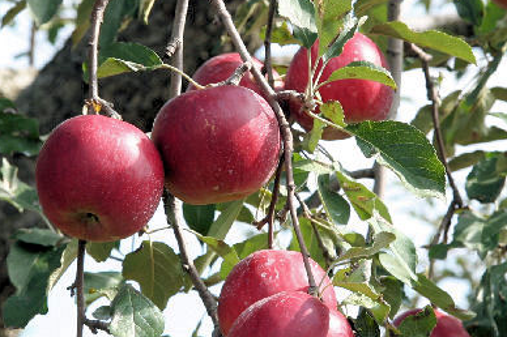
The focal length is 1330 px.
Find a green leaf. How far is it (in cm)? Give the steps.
Pixel: (427, 39)
Edges: (375, 25), (473, 54)
Span in pixels = √((473 − 375)² + (54 − 25)²) = 102 px
Actual span ≈ 7.2 cm
Distance from the camera = focal length × actual span ÷ span in pixels = 1330 × 7.2 ÷ 102 = 93.9 cm
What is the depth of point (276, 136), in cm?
81.8
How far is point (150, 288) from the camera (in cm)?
99.3
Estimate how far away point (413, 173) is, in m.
0.826
